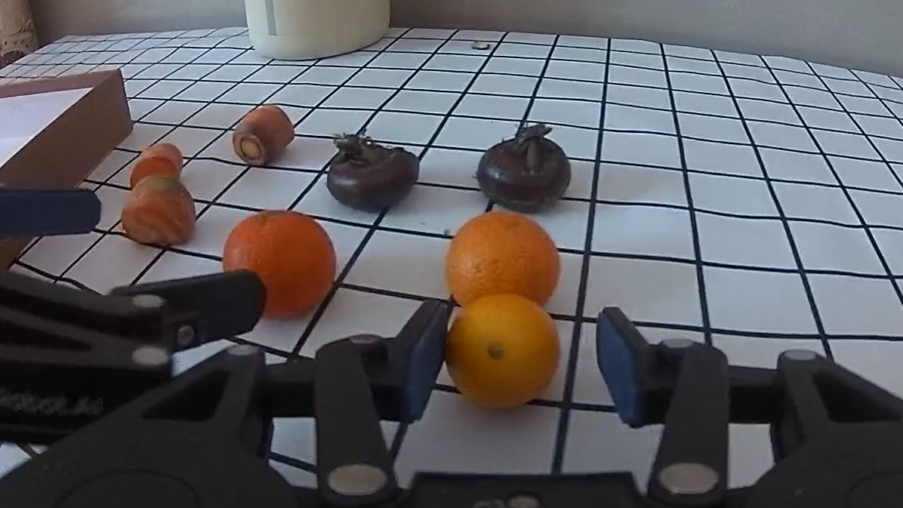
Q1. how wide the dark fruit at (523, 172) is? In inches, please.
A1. 1.5 inches or so.

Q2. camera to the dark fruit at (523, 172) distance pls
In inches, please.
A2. Around 9.7 inches.

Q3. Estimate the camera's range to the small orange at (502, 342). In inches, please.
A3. Depth: 5.0 inches.

